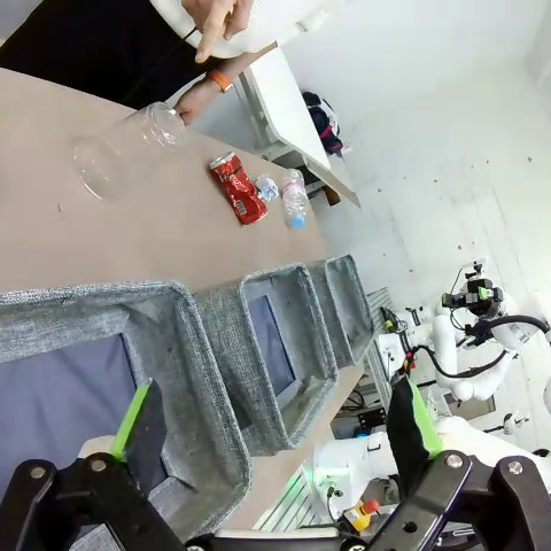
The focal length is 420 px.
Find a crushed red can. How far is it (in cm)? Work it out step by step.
Pixel: (229, 172)
Edges: (220, 158), (257, 220)
Apparent size = √((257 − 220)² + (220 − 158)²) = 72 px
Actual size ≈ 12.6 cm
Distance from the camera = focal length × actual size ÷ apparent size = 420 × 12.6 ÷ 72 = 73.5 cm
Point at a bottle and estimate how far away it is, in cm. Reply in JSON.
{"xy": [292, 184], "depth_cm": 96.9}
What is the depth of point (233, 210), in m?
0.729
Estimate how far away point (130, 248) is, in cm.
46.6
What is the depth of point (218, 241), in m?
0.650
